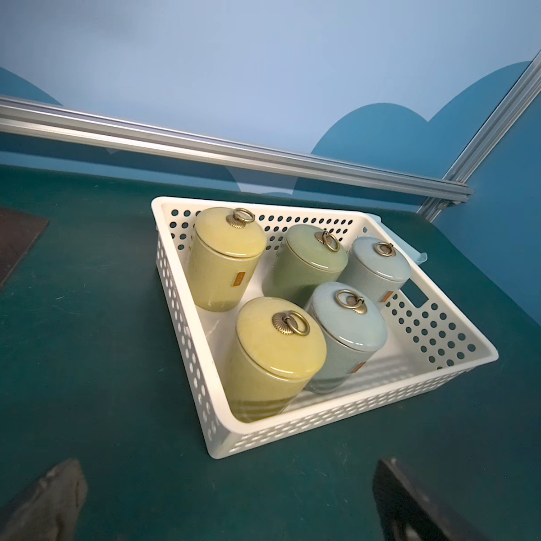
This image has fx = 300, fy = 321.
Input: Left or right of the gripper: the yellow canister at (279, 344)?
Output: From what I can see, right.
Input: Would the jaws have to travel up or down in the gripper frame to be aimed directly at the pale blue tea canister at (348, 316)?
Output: Shift down.
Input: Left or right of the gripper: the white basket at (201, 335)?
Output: From what I can see, left.
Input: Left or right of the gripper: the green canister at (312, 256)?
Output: From what I can see, right.
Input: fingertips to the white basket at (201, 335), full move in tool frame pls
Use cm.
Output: The gripper should go 2.1 centimetres left, 3.9 centimetres down and 12.4 centimetres forward.
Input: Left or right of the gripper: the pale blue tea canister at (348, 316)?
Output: From what I can see, right.
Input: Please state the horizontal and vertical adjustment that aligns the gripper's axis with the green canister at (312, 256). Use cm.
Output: It's 9.1 centimetres right and 2.8 centimetres down.
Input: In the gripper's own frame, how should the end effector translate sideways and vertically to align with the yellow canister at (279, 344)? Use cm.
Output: You'd move 3.7 centimetres right and 4.8 centimetres down.
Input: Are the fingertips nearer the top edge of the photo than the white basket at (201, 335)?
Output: No.
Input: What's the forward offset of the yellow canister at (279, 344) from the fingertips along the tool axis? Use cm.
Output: Close to 12.5 centimetres.
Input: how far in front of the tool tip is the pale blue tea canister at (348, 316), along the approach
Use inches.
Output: About 6.7 inches, forward only.
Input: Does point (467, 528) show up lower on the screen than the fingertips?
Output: Yes.
